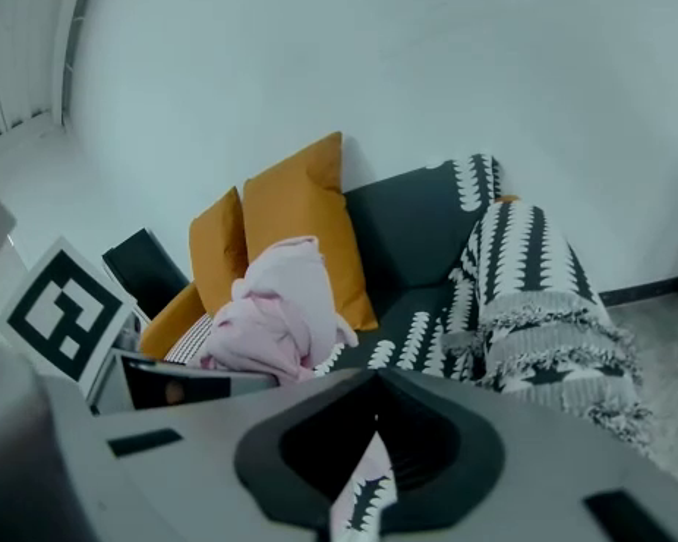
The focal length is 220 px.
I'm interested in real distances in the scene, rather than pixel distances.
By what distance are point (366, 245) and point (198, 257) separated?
2.353 ft

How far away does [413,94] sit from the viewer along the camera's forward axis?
39.5cm

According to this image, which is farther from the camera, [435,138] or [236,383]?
[435,138]

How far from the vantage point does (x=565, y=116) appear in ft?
0.854

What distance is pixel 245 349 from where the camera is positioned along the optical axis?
0.172 metres

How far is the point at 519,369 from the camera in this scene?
160 millimetres

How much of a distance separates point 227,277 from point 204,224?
26.7 centimetres

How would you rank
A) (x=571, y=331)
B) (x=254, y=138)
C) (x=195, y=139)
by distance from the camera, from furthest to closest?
(x=195, y=139)
(x=254, y=138)
(x=571, y=331)

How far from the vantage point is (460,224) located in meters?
0.450

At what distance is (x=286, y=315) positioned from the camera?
7.41 inches

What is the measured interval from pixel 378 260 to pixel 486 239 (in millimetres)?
308

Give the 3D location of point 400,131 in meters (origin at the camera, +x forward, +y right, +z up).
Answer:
(0.461, 0.140, 0.340)

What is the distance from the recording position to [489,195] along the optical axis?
0.397 meters

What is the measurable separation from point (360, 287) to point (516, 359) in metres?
0.386

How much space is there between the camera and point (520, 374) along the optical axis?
15.6cm

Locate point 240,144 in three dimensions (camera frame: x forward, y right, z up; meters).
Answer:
(0.671, -0.346, 0.418)

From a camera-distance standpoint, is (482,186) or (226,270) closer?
(482,186)

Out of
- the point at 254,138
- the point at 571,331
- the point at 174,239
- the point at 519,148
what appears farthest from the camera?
the point at 174,239

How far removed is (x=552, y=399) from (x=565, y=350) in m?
0.047

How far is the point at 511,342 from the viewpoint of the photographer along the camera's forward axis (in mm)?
187

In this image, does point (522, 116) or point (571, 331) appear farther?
point (522, 116)

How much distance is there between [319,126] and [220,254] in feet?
1.787

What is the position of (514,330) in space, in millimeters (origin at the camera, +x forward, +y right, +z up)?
(190, 186, -68)
